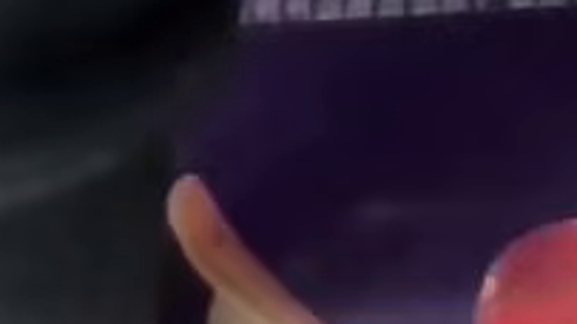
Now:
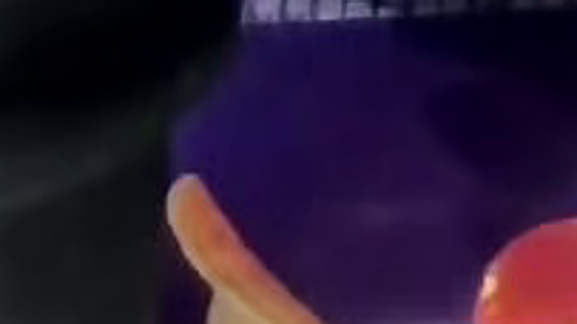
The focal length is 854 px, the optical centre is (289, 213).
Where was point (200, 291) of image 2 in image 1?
moved
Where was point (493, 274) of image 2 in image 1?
moved
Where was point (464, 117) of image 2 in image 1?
moved
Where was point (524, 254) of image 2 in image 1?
moved
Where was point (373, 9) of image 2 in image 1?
on the gripper
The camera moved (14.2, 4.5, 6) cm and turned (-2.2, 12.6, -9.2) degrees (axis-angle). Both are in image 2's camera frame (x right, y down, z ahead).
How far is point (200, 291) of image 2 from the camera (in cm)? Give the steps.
Same point in image 1: it moved, so can't triangulate
Depth by eye ≈ 8.0 cm
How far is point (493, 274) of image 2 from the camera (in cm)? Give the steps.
Same point in image 1: it moved, so can't triangulate
Depth by eye ≈ 7.8 cm
